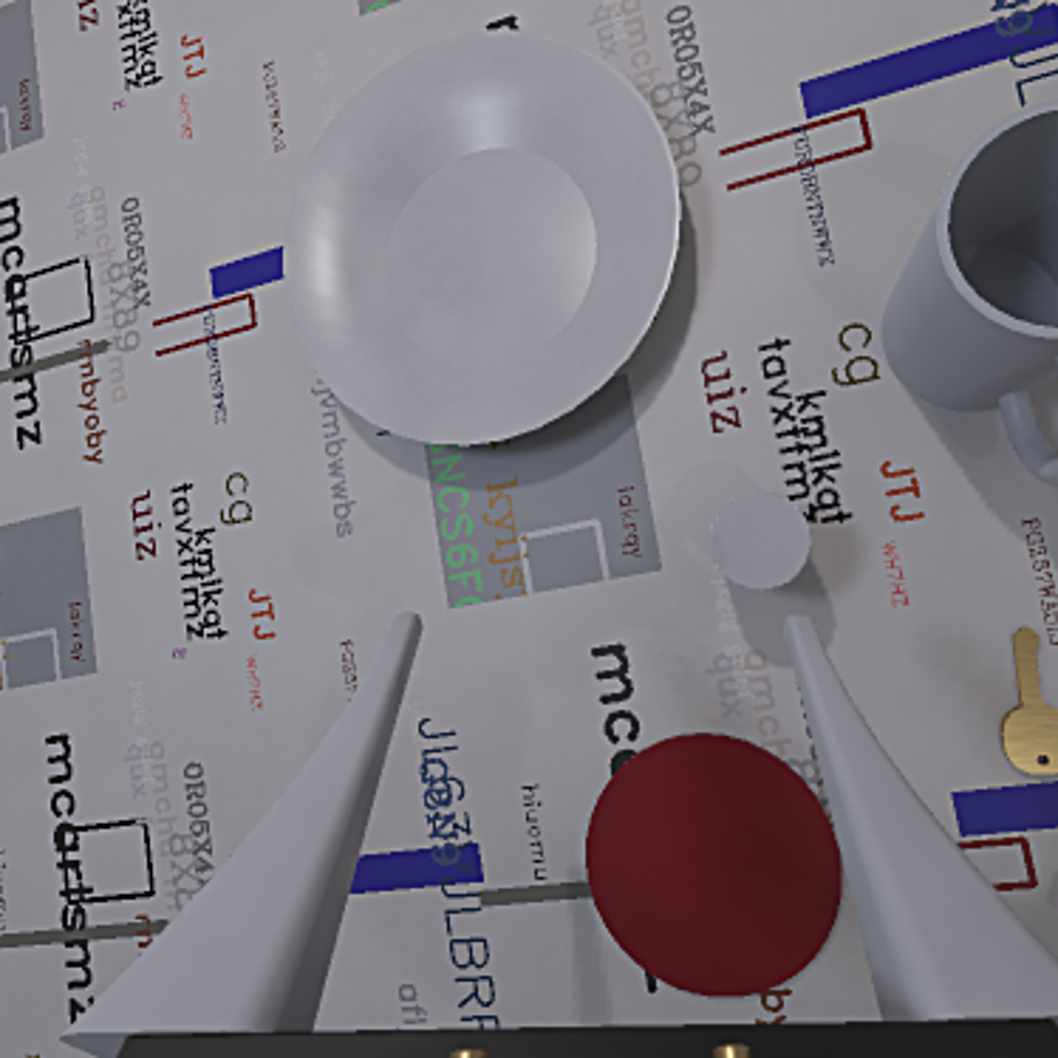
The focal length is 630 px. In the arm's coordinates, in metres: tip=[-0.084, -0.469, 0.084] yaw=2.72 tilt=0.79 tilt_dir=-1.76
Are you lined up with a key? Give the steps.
Key: at (1036, 719)
Spot straight below the gripper: (659, 605)
Gap right in the image: about 0.139 m
Gap up in the image: about -0.039 m
Image right, in the arm's axes = (cos(yaw), sin(yaw)) = (cos(2.72), sin(2.72)) = (-0.912, 0.409)
Image up, in the arm's axes = (-sin(yaw), cos(yaw)) = (-0.409, -0.912)
Move = gap right * image right + gap up * image up = 0.139 * (-0.912, 0.409) + (-0.039) * (-0.409, -0.912) = (-0.111, 0.092) m
Goal = tip + move = (-0.084, -0.469) + (-0.111, 0.092) = (-0.195, -0.377) m
Length of the move = sqrt((-0.111)^2 + 0.092^2) = 0.144 m
Lined up (within 0.02 m)? 0.144 >= 0.02, so no
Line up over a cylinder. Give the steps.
Cylinder: at (759, 541)
Spot straight below the gripper: (659, 605)
Gap right in the image: about 0.040 m
Gap up in the image: about 0.025 m
Image right, in the arm's axes = (cos(yaw), sin(yaw)) = (cos(2.72), sin(2.72)) = (-0.912, 0.409)
Image up, in the arm's axes = (-sin(yaw), cos(yaw)) = (-0.409, -0.912)
Move = gap right * image right + gap up * image up = 0.040 * (-0.912, 0.409) + 0.025 * (-0.409, -0.912) = (-0.047, -0.006) m
Goal = tip + move = (-0.084, -0.469) + (-0.047, -0.006) = (-0.131, -0.475) m
Length of the move = sqrt((-0.047)^2 + (-0.006)^2) = 0.047 m
Lined up to begin with (within 0.02 m)? 0.047 >= 0.02, so no
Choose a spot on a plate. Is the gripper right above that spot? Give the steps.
Plate: at (482, 236)
Spot straight below the gripper: (659, 605)
Gap right in the image: about -0.079 m
Gap up in the image: about 0.165 m
Image right, in the arm's axes = (cos(yaw), sin(yaw)) = (cos(2.72), sin(2.72)) = (-0.912, 0.409)
Image up, in the arm's axes = (-sin(yaw), cos(yaw)) = (-0.409, -0.912)
Move = gap right * image right + gap up * image up = -0.079 * (-0.912, 0.409) + 0.165 * (-0.409, -0.912) = (0.005, -0.183) m
Goal = tip + move = (-0.084, -0.469) + (0.005, -0.183) = (-0.079, -0.652) m
Length of the move = sqrt(0.005^2 + (-0.183)^2) = 0.183 m
Lined up (within 0.02 m)? 0.183 >= 0.02, so no
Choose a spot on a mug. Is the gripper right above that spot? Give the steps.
Mug: at (1053, 256)
Spot straight below the gripper: (659, 605)
Gap right in the image: about 0.146 m
Gap up in the image: about 0.128 m
Image right, in the arm's axes = (cos(yaw), sin(yaw)) = (cos(2.72), sin(2.72)) = (-0.912, 0.409)
Image up, in the arm's axes = (-sin(yaw), cos(yaw)) = (-0.409, -0.912)
Move = gap right * image right + gap up * image up = 0.146 * (-0.912, 0.409) + 0.128 * (-0.409, -0.912) = (-0.186, -0.057) m
Goal = tip + move = (-0.084, -0.469) + (-0.186, -0.057) = (-0.270, -0.526) m
Length of the move = sqrt((-0.186)^2 + (-0.057)^2) = 0.195 m
Lined up (within 0.02 m)? 0.195 >= 0.02, so no
